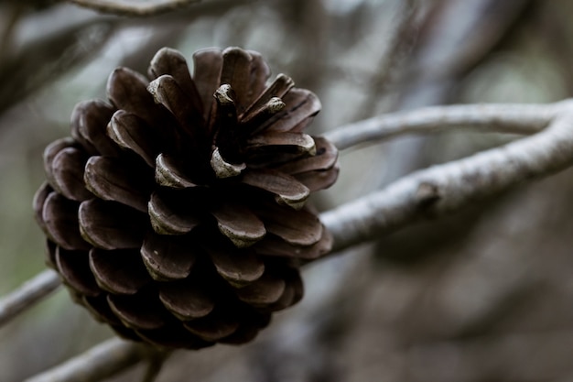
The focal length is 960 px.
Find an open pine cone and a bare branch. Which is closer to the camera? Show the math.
Open pine cone: at (188, 199), depth ≈ 22.4 cm
Bare branch: at (446, 122), depth ≈ 27.8 cm
Compare the depths: 22.4 < 27.8
Closer: open pine cone
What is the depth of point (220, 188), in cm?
22.6
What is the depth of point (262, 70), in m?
0.236
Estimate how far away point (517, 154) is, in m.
0.257
